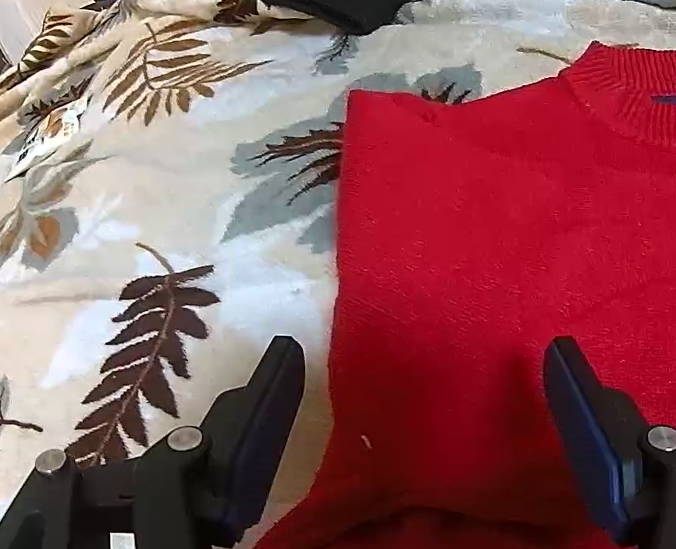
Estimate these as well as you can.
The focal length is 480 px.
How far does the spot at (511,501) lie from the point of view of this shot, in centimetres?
Close to 12.0 centimetres.

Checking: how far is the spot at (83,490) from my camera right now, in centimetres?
Roughly 7.5 centimetres.

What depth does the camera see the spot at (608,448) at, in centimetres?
7.2 centimetres or so.

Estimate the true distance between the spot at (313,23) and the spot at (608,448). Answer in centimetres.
Approximately 39.5 centimetres.

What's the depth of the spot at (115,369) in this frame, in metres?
Its depth is about 0.207 metres.

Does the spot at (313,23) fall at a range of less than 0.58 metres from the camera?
yes

